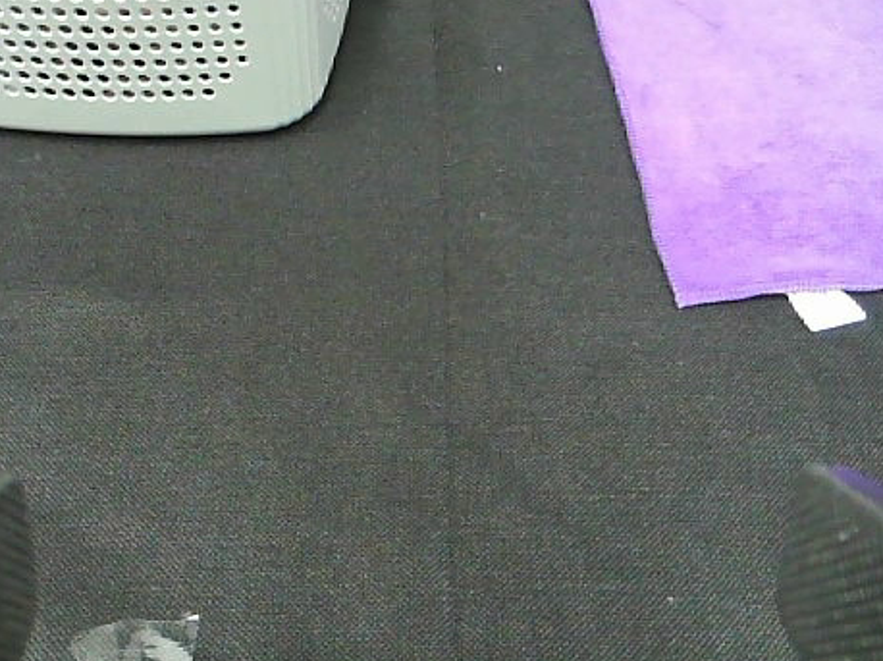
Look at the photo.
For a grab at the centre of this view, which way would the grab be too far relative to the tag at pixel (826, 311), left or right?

Left

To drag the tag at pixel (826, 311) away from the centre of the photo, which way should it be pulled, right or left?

Right

